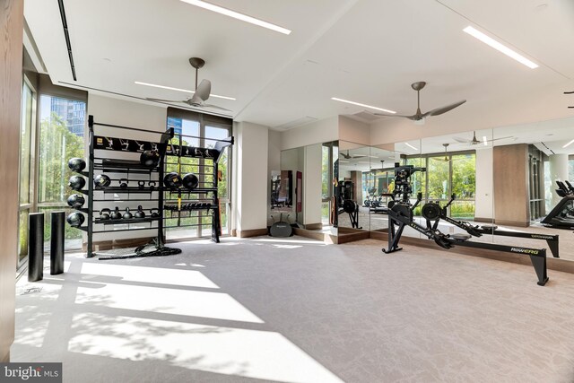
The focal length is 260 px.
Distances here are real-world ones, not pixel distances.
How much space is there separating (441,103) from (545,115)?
1765mm

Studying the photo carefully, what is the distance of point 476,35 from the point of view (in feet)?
11.1

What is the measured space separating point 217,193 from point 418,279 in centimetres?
493

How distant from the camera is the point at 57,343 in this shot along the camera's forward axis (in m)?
2.30

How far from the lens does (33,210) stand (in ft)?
16.9

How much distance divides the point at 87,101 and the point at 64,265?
3.58 meters

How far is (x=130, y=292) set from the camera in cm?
344

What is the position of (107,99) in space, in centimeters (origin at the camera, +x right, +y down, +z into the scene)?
(-410, -210, 588)

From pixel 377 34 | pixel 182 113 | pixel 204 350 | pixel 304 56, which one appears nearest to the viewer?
pixel 204 350

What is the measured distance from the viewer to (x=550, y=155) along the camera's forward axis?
5.16 m

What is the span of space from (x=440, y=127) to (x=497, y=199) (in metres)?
2.02

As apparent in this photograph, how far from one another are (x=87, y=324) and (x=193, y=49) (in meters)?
3.81

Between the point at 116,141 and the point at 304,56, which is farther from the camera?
the point at 116,141

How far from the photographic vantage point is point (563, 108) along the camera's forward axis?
4633mm

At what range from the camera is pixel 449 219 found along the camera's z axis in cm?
555

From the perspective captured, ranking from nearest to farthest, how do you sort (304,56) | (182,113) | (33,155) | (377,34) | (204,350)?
(204,350), (377,34), (304,56), (33,155), (182,113)

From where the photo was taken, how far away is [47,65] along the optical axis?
453cm

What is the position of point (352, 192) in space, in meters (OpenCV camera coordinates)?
(1.83, 0.03, 7.27)

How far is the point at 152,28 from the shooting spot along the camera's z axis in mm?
3471

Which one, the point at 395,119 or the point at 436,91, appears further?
the point at 395,119

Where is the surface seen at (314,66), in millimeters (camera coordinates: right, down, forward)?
(455, -2074, 4297)

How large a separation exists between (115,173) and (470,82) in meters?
7.60

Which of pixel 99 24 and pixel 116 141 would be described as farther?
pixel 116 141
